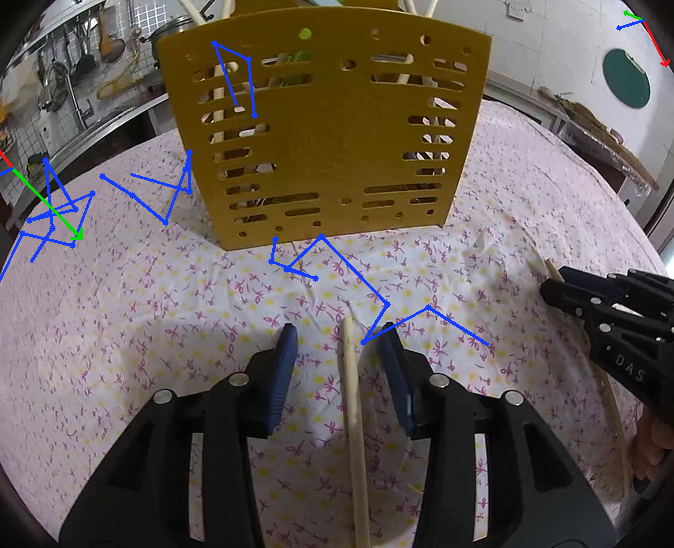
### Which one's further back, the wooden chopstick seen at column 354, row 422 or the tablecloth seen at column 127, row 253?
tablecloth

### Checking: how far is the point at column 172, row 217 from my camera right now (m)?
0.171

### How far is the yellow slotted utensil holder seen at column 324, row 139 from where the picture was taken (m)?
0.110

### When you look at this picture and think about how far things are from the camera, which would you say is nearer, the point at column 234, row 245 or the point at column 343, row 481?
point at column 343, row 481

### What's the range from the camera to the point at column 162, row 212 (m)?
0.175

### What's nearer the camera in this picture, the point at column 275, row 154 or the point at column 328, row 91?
point at column 328, row 91

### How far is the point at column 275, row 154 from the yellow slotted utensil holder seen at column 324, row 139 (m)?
0.024

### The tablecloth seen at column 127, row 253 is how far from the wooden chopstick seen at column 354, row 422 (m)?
0.190

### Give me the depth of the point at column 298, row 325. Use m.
0.124

